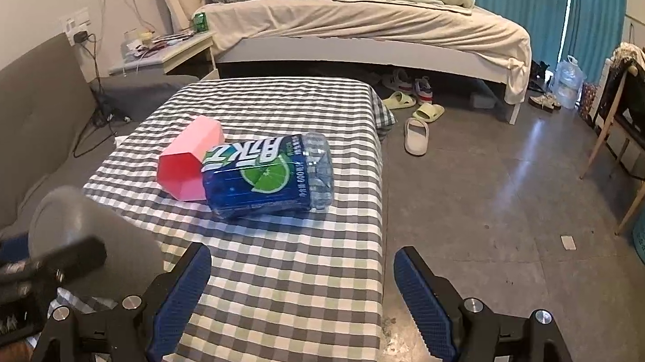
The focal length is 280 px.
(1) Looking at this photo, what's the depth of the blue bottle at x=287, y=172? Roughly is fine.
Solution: 22 cm.
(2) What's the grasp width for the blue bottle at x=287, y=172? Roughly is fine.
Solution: 6 cm.
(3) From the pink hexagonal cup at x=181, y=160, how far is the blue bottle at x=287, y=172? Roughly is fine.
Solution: 11 cm.
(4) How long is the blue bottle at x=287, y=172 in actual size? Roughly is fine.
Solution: 11 cm.
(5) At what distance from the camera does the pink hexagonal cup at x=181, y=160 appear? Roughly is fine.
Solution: 25 cm.
